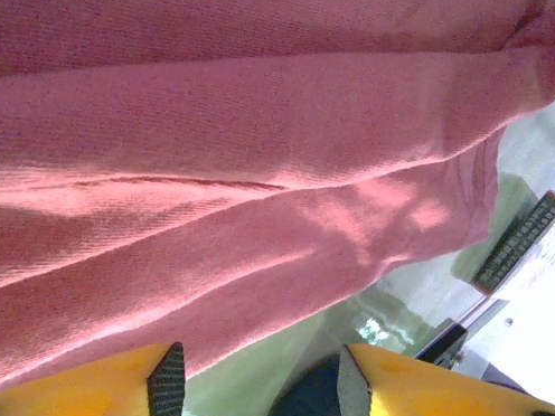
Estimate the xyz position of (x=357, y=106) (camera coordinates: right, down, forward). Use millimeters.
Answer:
(22, -28, 122)

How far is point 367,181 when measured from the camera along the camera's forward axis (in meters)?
0.162

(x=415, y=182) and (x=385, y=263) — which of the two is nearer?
(x=415, y=182)

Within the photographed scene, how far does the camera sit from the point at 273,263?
15.3 centimetres

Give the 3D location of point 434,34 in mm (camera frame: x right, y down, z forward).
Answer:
(56, -62, 157)

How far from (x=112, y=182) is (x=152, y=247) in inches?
1.23

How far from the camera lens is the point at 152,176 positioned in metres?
0.091

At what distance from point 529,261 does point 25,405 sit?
0.394 metres

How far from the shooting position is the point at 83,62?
81 mm

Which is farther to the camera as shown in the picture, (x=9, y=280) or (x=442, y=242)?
(x=442, y=242)

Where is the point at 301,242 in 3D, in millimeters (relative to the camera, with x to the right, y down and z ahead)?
(9, 12, 162)

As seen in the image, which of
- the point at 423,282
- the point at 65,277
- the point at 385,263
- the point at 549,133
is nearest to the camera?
the point at 65,277

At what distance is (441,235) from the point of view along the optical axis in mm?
214

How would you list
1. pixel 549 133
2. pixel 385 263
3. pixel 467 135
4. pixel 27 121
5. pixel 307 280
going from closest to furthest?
pixel 27 121
pixel 467 135
pixel 307 280
pixel 385 263
pixel 549 133

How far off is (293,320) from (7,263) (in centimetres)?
11.5

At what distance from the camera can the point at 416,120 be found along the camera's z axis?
136 mm

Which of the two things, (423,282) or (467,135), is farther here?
(423,282)

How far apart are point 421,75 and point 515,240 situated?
0.889 ft

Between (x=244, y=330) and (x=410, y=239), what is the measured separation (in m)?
0.087

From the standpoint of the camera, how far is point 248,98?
100 mm

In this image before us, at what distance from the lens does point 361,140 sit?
12.3 centimetres

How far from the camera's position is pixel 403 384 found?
0.073 m

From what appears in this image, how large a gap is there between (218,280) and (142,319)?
0.026 m
